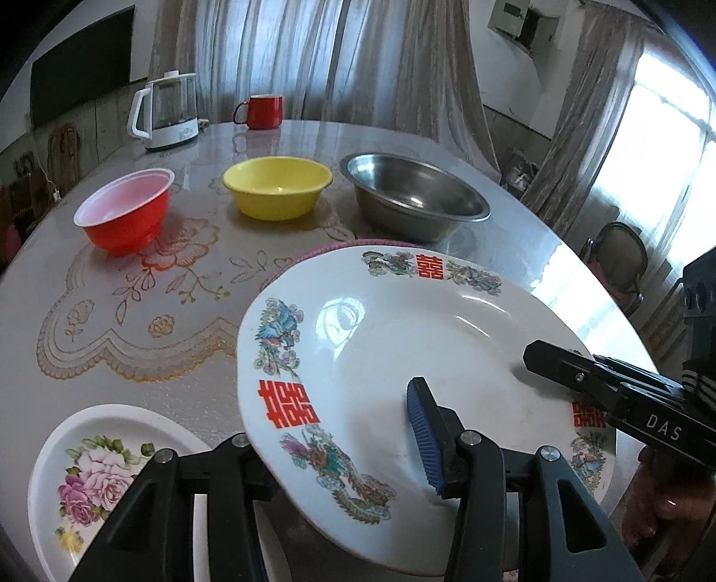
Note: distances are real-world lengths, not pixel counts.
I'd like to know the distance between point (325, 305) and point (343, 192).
9.4 inches.

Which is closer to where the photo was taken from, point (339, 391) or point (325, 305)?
Point (339, 391).

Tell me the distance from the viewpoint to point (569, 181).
60.9 inches.

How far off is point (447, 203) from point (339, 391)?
11.3 inches.

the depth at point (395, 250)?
7.4 inches.

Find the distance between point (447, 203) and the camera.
12.4 inches.

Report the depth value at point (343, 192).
13.1 inches.

